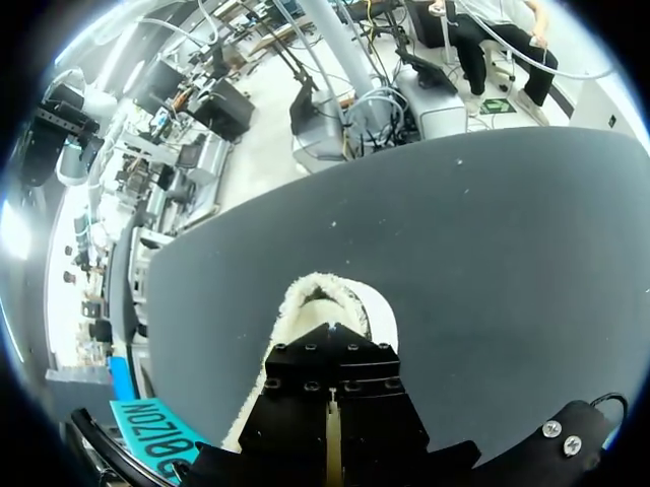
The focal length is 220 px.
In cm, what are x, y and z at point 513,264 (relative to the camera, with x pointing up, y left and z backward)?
(-1.1, -13.5, -11.7)

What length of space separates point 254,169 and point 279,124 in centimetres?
45.1

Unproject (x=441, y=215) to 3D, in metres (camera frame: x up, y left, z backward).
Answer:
(0.027, -0.086, -0.152)

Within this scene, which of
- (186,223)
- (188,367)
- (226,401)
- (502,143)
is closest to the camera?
(502,143)

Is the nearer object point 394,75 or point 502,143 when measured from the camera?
point 502,143

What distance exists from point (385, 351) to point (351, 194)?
144mm

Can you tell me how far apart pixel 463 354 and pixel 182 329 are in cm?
38.8

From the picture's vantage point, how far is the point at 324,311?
0.133m

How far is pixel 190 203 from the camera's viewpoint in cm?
171.5

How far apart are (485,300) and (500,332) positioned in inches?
1.09

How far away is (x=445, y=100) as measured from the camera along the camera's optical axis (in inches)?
24.09

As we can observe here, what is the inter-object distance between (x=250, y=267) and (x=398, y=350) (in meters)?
0.174

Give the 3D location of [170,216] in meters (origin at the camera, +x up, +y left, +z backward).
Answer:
(0.406, 1.980, -2.069)

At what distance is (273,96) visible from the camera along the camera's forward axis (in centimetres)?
172.1

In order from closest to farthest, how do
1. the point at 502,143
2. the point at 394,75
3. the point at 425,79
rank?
the point at 502,143, the point at 425,79, the point at 394,75

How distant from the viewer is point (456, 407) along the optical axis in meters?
0.110

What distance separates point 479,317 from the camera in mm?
122

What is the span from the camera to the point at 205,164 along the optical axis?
145.7cm

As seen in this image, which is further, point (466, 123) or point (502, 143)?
point (466, 123)

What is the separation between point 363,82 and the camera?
0.679 m

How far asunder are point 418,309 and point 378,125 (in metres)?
0.974

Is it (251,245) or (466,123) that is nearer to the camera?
(251,245)

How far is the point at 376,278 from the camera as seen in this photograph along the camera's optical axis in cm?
16.5
